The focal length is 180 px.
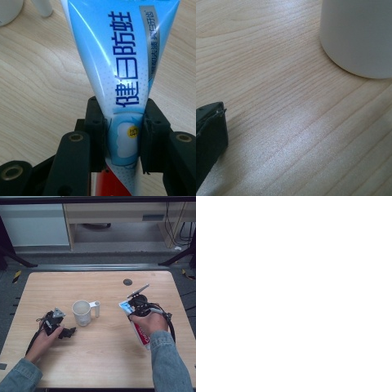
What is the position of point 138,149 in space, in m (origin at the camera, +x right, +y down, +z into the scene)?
(0.021, 0.027, 0.090)

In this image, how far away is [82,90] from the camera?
0.687 feet

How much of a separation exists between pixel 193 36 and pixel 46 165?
21.7 cm

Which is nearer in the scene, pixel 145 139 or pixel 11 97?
pixel 145 139

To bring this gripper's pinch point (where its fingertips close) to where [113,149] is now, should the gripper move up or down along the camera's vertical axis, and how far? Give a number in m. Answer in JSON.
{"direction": "down", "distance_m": 0.017}

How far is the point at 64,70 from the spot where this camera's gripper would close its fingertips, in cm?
12.2

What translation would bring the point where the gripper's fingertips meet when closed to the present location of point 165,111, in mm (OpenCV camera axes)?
(65, 7, 88)

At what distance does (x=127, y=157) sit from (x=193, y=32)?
0.19 m

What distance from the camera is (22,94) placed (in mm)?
213

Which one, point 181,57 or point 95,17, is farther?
point 181,57

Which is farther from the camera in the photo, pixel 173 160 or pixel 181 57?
pixel 181 57

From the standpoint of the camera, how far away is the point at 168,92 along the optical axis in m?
0.20

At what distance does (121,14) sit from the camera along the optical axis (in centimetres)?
7.7

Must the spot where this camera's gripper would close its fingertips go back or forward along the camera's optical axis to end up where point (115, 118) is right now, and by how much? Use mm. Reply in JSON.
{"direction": "back", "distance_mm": 29}

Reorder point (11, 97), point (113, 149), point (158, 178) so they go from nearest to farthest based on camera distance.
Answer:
point (113, 149)
point (158, 178)
point (11, 97)

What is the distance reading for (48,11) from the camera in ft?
0.70

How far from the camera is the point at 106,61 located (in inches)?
3.05

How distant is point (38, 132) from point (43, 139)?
0.01m

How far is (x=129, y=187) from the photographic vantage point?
0.09 meters

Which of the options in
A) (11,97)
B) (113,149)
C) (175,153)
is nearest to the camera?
(175,153)

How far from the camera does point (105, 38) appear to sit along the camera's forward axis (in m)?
0.08

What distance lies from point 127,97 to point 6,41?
20.2cm

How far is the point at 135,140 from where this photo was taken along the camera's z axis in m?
0.09

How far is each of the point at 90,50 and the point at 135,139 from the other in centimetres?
4.7

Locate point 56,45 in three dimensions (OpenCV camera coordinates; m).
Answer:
(-0.050, -0.064, 0.218)

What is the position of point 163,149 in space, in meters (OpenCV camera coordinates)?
(0.029, 0.023, 0.077)

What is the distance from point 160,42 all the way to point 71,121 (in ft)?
0.49
